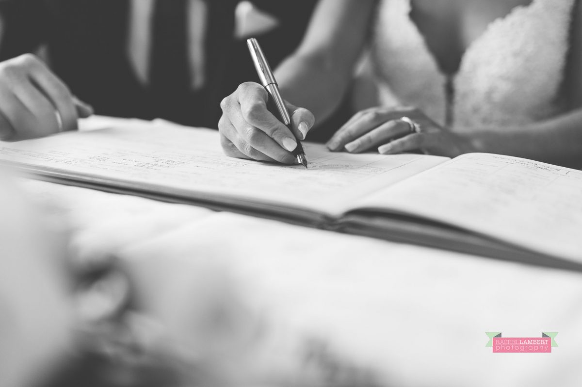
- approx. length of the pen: 13.2cm
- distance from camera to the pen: 62.3cm
